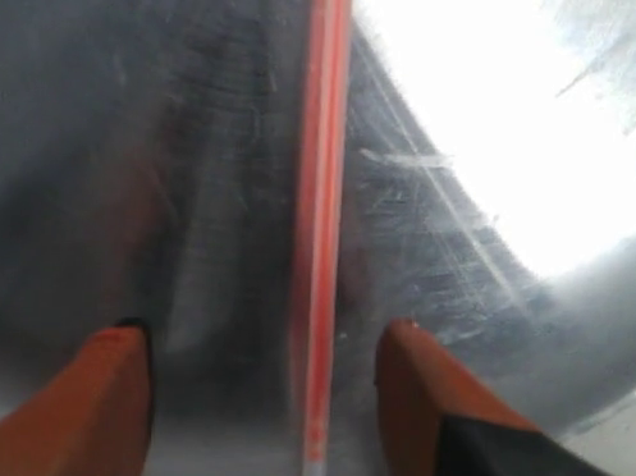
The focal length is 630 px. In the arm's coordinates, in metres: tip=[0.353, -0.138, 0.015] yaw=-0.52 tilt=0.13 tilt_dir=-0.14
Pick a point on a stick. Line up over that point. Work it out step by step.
Stick: pixel (320, 213)
Going straight down, the gripper lands at: (260, 310)
Error right in the image ≈ 0.013 m
Error up in the image ≈ 0.021 m
Image right, in the arm's axes = (cos(yaw), sin(yaw)) = (cos(-0.52), sin(-0.52)) = (0.868, -0.497)
Image up, in the arm's axes = (-sin(yaw), cos(yaw)) = (0.497, 0.868)
Move = error right · image right + error up · image up = 0.013 · (0.868, -0.497) + 0.021 · (0.497, 0.868) = (0.022, 0.012) m
Target = tip + move = (0.353, -0.138) + (0.022, 0.012) = (0.375, -0.126) m
Distance to move = √(0.022² + 0.012²) = 0.025 m
Lined up already (within 0.02 m)? 0.025 ≥ 0.02, so no
